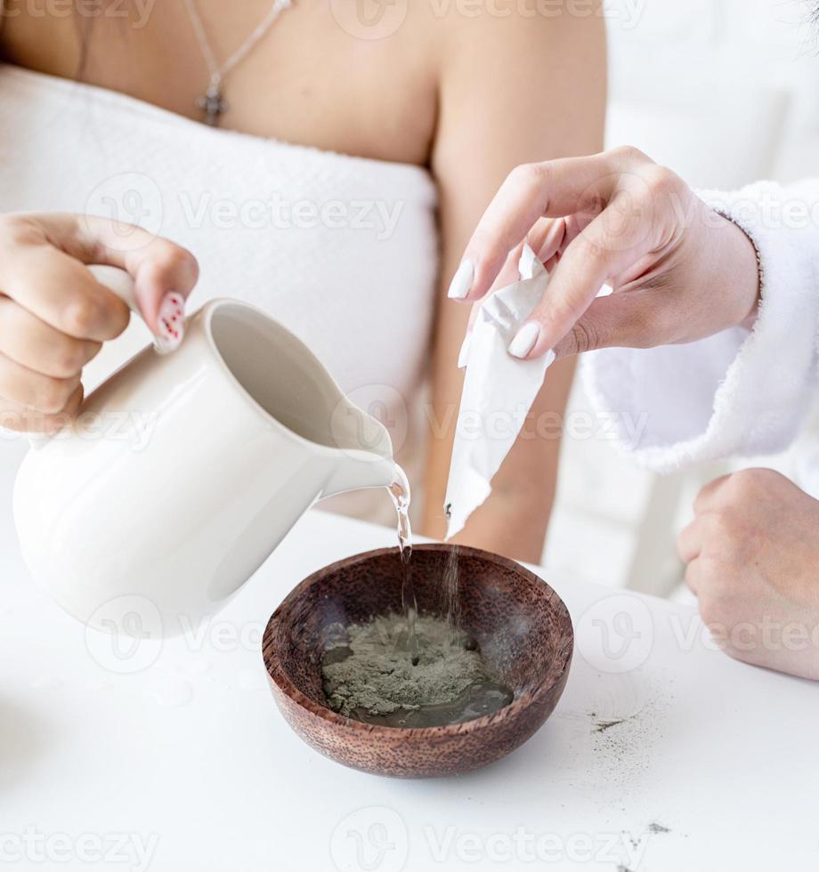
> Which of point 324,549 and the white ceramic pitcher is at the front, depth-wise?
The white ceramic pitcher.
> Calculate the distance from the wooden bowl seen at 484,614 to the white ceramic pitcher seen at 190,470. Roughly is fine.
0.16 meters.
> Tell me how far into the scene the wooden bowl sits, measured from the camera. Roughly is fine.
0.64 meters.
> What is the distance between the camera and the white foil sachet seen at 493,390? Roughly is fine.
0.59 meters.
